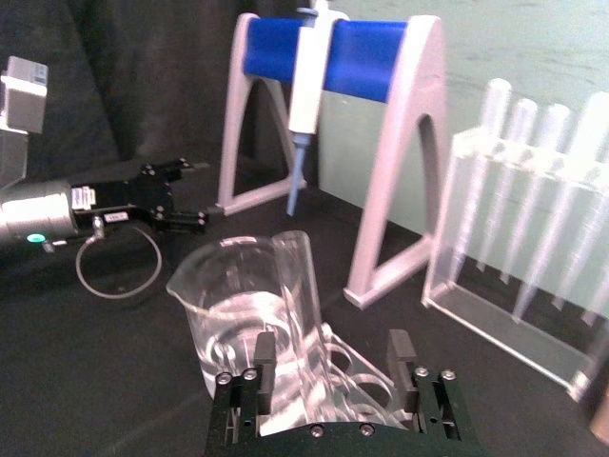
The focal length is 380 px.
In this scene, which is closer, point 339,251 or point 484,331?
point 484,331

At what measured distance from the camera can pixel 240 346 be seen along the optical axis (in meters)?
0.26

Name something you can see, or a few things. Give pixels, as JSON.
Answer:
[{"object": "test tube", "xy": [302, 314]}]

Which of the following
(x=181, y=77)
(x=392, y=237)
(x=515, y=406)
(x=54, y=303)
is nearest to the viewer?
(x=515, y=406)

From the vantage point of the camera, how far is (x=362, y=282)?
400 millimetres

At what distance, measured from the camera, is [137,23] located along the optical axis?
27.48 inches

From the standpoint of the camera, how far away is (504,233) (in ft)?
2.42

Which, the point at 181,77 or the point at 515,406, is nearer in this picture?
the point at 515,406

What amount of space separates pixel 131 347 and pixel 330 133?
0.77m

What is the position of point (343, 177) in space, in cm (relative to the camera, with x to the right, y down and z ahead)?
(11.0, -14.2, 103.0)

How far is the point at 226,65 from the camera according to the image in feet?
2.70

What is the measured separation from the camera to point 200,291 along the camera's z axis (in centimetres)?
29.9

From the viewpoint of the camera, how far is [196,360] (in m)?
0.35

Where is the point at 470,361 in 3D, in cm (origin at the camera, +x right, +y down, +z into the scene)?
(15.6, 12.4, 34.8)

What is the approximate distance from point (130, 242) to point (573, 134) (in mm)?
700

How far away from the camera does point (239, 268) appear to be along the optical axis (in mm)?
323

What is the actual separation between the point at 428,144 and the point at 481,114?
0.39 m

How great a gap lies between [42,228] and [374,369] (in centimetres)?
34.2
